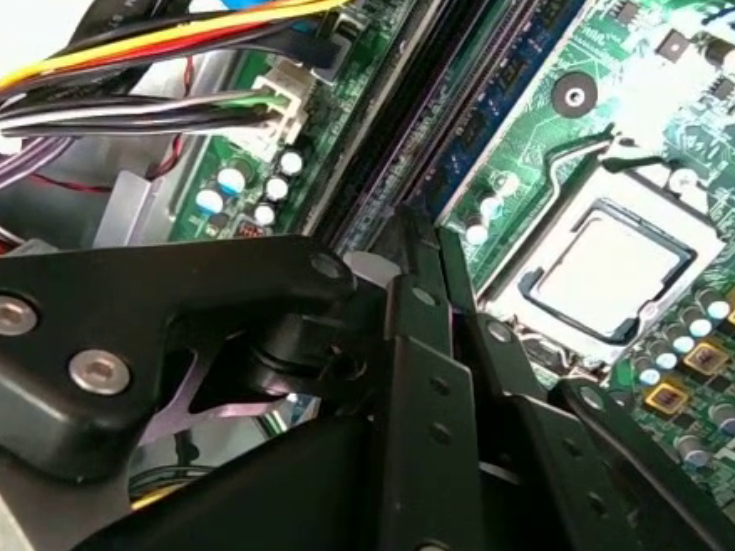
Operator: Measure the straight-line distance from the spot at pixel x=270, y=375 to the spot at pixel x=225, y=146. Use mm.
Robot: 94
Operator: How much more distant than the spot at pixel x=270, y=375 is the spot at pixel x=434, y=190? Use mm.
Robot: 76
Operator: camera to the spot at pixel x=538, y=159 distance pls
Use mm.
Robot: 185
